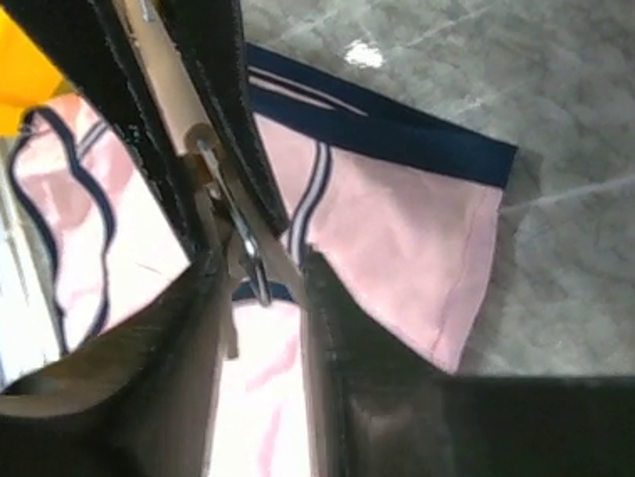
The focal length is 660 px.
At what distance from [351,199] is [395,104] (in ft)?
0.138

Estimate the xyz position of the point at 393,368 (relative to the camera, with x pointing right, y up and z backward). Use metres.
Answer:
(0.009, -0.016, -0.084)

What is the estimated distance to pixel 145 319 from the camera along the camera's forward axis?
0.101 meters

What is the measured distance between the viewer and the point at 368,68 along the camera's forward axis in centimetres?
27.2

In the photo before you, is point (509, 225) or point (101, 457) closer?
point (101, 457)

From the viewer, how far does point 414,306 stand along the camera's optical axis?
24.7 centimetres

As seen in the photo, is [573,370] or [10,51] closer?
[573,370]

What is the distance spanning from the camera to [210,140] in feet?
0.444

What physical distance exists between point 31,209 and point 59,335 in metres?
0.084

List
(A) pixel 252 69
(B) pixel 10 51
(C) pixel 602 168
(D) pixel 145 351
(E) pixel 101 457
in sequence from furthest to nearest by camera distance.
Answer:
(B) pixel 10 51 → (A) pixel 252 69 → (C) pixel 602 168 → (D) pixel 145 351 → (E) pixel 101 457

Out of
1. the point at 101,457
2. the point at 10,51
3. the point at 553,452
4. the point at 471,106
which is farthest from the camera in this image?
the point at 10,51

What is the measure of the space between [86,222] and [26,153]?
72 mm

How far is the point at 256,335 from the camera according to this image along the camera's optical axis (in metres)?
0.301

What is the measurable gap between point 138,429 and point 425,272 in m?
0.178

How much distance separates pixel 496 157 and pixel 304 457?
145mm

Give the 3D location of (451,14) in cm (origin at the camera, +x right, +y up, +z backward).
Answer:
(5.1, 8.6, -25.0)

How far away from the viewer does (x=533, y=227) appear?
22.9 centimetres

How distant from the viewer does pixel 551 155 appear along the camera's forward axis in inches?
8.91

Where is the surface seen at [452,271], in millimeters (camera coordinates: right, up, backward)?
(49, -11, -245)

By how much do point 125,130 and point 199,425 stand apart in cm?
6.0

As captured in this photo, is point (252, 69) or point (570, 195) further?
point (252, 69)

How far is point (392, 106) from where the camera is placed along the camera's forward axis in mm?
263

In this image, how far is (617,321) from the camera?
21.3cm
